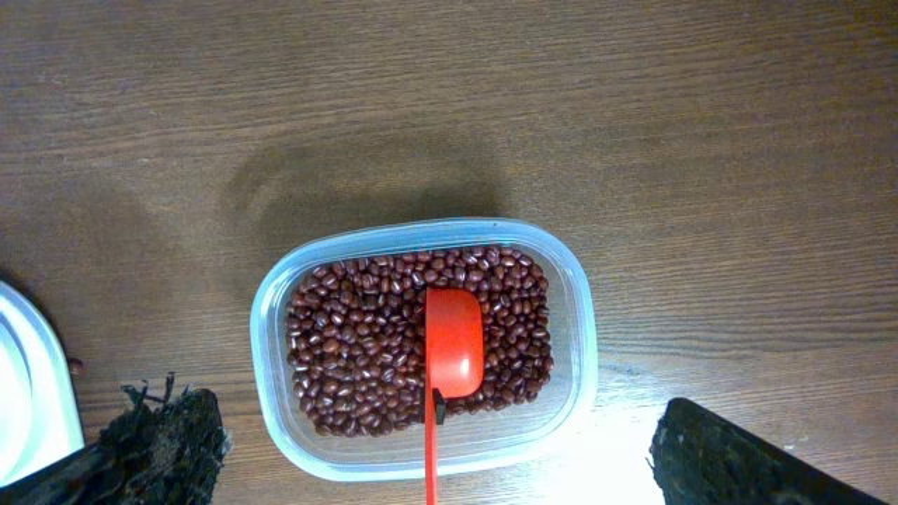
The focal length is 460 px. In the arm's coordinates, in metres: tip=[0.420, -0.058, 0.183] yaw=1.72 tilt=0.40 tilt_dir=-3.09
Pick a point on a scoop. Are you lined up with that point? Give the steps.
Scoop: pixel (453, 328)
Where the gripper would land: (435, 315)
Gap right in the image: about 0.008 m
Gap up in the image: about -0.006 m
Image right, in the arm's axes = (cos(yaw), sin(yaw)) = (cos(1.72), sin(1.72)) = (-0.149, 0.989)
Image up, in the arm's axes = (-sin(yaw), cos(yaw)) = (-0.989, -0.149)
Move = gap right * image right + gap up * image up = 0.008 * (-0.149, 0.989) + (-0.006) * (-0.989, -0.149) = (0.005, 0.009) m
Target = tip + move = (0.420, -0.058) + (0.005, 0.009) = (0.425, -0.049) m
Length of the move = sqrt(0.005^2 + 0.009^2) = 0.010 m
Lined up (within 0.02 m)? 0.010 < 0.02, so yes
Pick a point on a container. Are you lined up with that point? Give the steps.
Container: pixel (487, 439)
Where the gripper would land: (435, 315)
Gap right in the image: about 0.026 m
Gap up in the image: about -0.063 m
Image right, in the arm's axes = (cos(yaw), sin(yaw)) = (cos(1.72), sin(1.72)) = (-0.149, 0.989)
Image up, in the arm's axes = (-sin(yaw), cos(yaw)) = (-0.989, -0.149)
Move = gap right * image right + gap up * image up = 0.026 * (-0.149, 0.989) + (-0.063) * (-0.989, -0.149) = (0.058, 0.035) m
Target = tip + move = (0.420, -0.058) + (0.058, 0.035) = (0.478, -0.023) m
Length of the move = sqrt(0.058^2 + 0.035^2) = 0.068 m
Lined up (within 0.02 m)? 0.068 >= 0.02, so no
